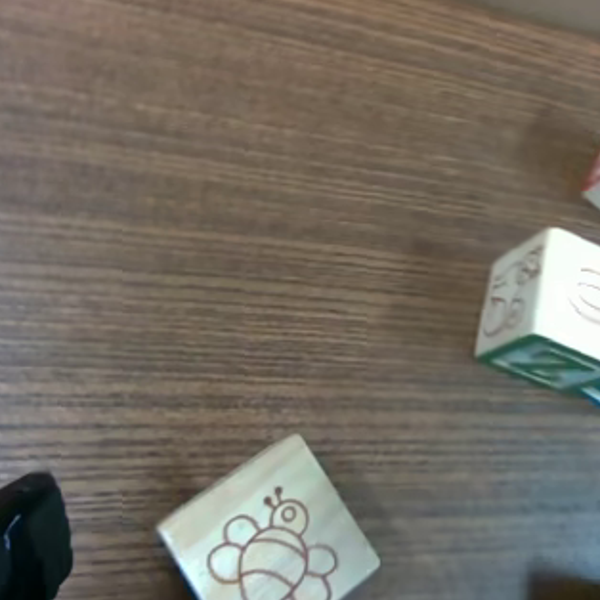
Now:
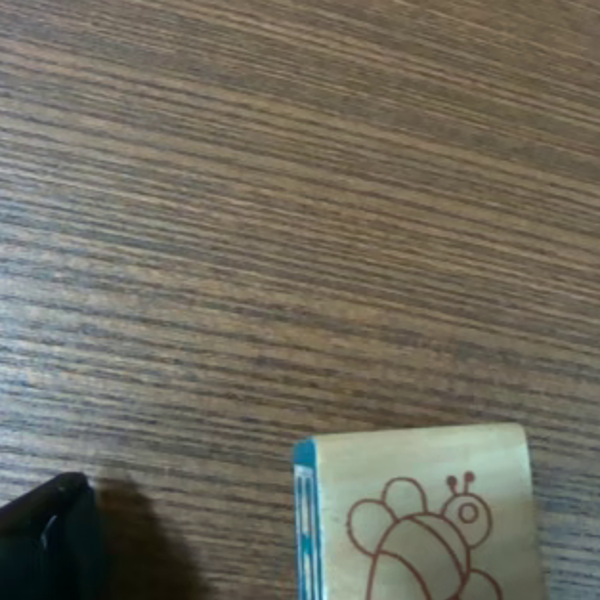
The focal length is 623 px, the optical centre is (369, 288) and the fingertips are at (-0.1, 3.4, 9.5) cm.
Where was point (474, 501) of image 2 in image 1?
[290, 504]
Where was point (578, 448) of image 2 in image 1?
[378, 465]
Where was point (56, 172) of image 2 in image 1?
out of view
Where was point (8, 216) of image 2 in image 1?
out of view
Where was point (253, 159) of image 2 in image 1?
[78, 272]
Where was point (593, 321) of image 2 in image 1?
[382, 362]
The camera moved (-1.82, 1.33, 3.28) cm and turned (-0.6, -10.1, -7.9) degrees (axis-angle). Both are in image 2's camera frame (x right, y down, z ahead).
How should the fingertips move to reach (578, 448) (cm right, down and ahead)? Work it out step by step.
Match in image 1: (378, 465)
Lens distortion: small
With the camera's turn undone = (378, 465) rotated by (0.6, 10.1, 7.9) degrees = (464, 468)
Parallax in x = 464 - 578 = -114 px
Pixels from centre = 464 - 369 = 95 px
Depth = (focal length × move right - pixels from centre × move ahead) / parallax = (623 × (-1.82) - 95 × 3.28) / (-114) = (-1133.86 - 311.6) / (-114) = -1445.46 / (-114) = 12.7 cm
Right of the camera = (x - centre x) × depth / focal length = (578 - 369) × 12.7 / 623 = 4.3 cm
Down from the camera = (y - centre y) × depth / focal length = (448 - 288) × 12.7 / 623 = 3.3 cm
Offset = (right, down, depth) - fingertips = (4.3, 3.3, 12.7) - (-0.1, 3.4, 9.5) = (4.4, -0.1, 3.2) cm
Between the fingers? no
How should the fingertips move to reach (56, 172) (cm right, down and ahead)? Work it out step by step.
Match in image 1: out of view, so can't triangulate
Depth ≈ 12.0 cm
Right of the camera = (x - centre x) × depth / focal length = (56 - 369) × 12.0 / 623 = -6.0 cm
Down from the camera = (y - centre y) × depth / focal length = (172 - 288) × 12.0 / 623 = -2.2 cm
Offset = (right, down, depth) - fingertips = (-6.0, -2.2, 12.0) - (-0.1, 3.4, 9.5) = (-5.9, -5.6, 2.5) cm
Between the fingers? no
